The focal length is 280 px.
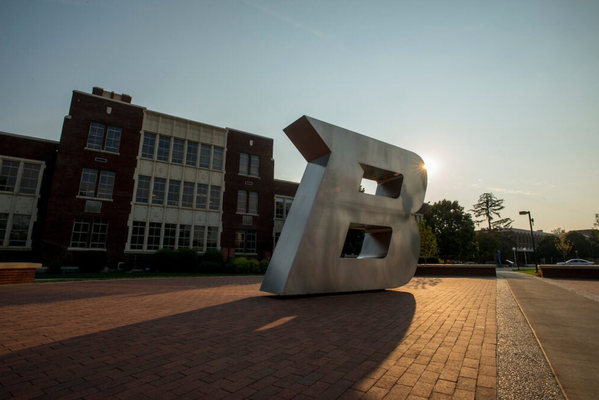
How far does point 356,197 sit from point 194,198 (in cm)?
2028

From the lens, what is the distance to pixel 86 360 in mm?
3634

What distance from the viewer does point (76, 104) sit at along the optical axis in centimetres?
2256

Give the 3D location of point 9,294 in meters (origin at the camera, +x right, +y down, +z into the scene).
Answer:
(-8.99, 2.94, 8.81)

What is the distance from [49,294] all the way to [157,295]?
10.6 ft

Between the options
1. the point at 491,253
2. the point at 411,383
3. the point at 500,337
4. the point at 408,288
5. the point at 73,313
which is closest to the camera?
the point at 411,383

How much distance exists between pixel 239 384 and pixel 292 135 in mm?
7808

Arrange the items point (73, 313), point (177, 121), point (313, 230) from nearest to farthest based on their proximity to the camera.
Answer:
point (73, 313), point (313, 230), point (177, 121)

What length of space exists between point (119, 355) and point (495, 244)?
59336 mm

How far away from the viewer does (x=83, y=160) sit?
22414mm

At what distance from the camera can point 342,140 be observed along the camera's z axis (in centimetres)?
979

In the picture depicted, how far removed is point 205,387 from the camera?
2937 millimetres

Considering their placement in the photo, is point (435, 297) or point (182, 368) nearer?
point (182, 368)

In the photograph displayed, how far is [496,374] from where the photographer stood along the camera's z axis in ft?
11.1

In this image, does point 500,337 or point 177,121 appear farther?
point 177,121

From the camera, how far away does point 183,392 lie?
9.29ft

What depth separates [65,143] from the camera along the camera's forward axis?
21.9 m

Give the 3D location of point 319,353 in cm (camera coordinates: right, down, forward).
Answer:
(28, 219, 406)

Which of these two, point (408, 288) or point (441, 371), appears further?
point (408, 288)

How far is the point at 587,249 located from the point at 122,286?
9974 cm

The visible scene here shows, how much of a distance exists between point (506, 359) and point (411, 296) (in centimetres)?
632

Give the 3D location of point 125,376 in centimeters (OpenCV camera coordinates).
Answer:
(-196, 199, 320)

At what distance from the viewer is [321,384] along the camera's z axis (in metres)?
3.07
